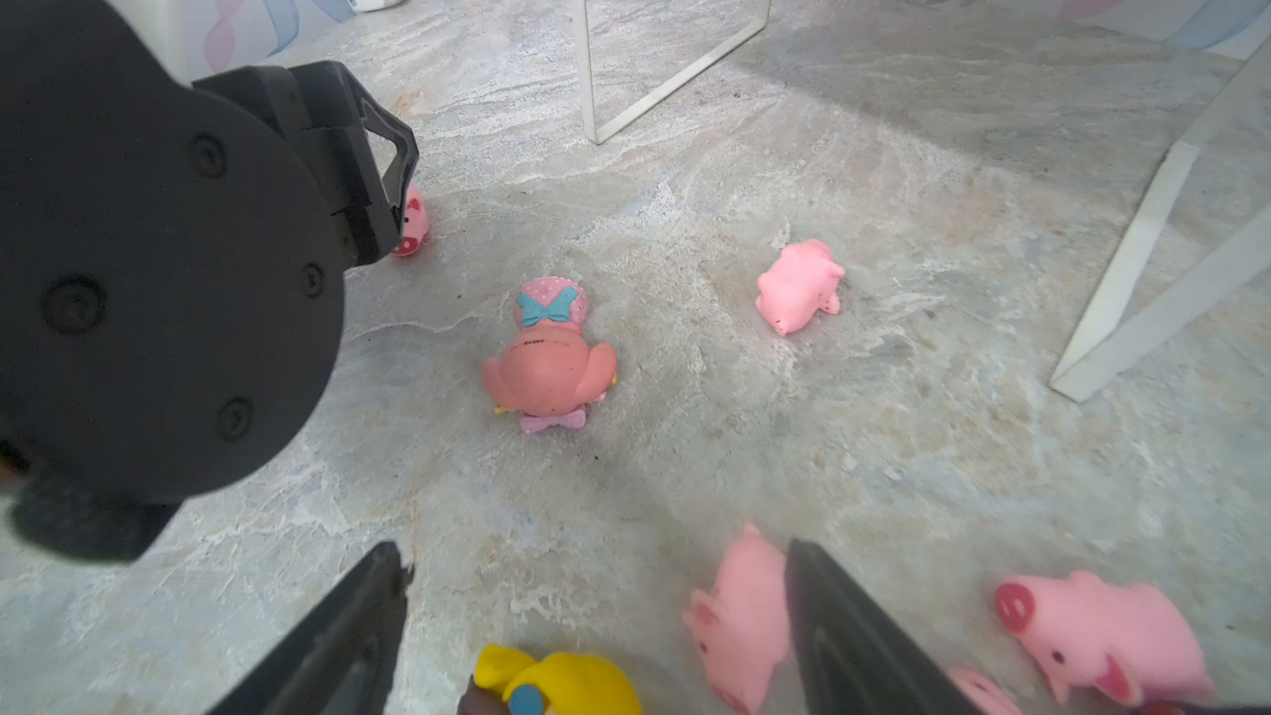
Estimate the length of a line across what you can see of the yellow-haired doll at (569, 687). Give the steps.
Real size: about 4.6 cm
Edges: (478, 687), (632, 687)
Size in pixels = 632 - 478 = 154 px
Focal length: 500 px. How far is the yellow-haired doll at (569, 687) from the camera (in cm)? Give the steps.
Distance = focal length * real size / size in pixels = 500 * 4.6 / 154 = 14.9 cm
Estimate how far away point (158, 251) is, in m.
0.07
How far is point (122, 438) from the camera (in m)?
0.07
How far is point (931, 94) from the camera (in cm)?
35.0
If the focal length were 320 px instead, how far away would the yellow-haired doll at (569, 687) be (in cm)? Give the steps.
Distance = focal length * real size / size in pixels = 320 * 4.6 / 154 = 9.6 cm
